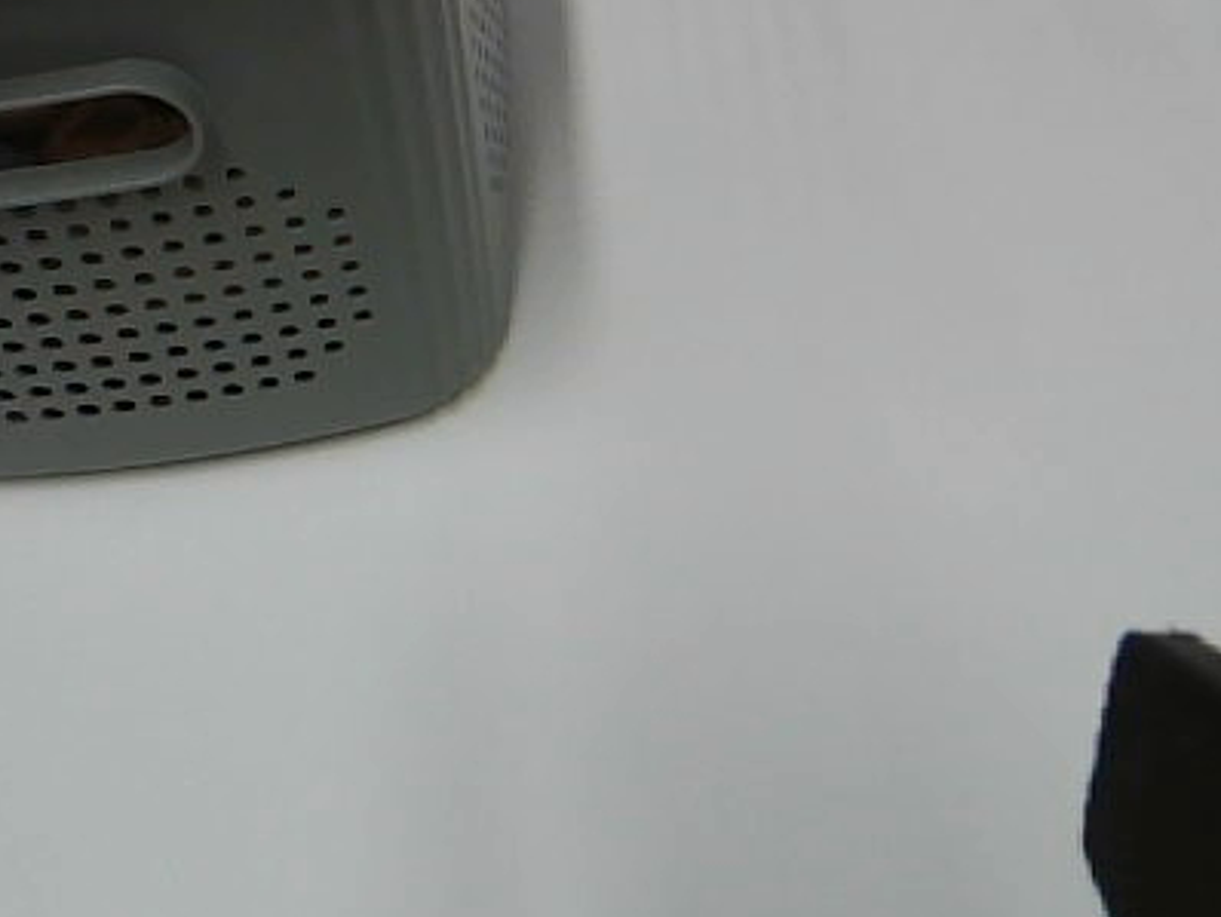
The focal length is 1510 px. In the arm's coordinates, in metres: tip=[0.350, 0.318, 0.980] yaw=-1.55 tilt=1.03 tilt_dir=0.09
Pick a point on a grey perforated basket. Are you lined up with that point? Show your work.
Grey perforated basket: pixel (136, 299)
Spot straight below the gripper: below the picture
Gap right in the picture ≈ -0.109 m
Gap up in the picture ≈ 0.200 m
Picture right, in the arm's axes = (cos(yaw), sin(yaw)) = (cos(-1.55), sin(-1.55)) = (0.021, -1.000)
Picture up, in the arm's axes = (-sin(yaw), cos(yaw)) = (1.000, 0.021)
Move = gap right × picture right + gap up × picture up = -0.109 × (0.021, -1.000) + 0.200 × (1.000, 0.021) = (0.198, 0.113) m
Target = tip + move = (0.350, 0.318) + (0.198, 0.113) = (0.548, 0.431) m
Distance to move = √(0.198² + 0.113²) = 0.228 m
Lined up (within 0.02 m)? 0.228 ≥ 0.02, so no
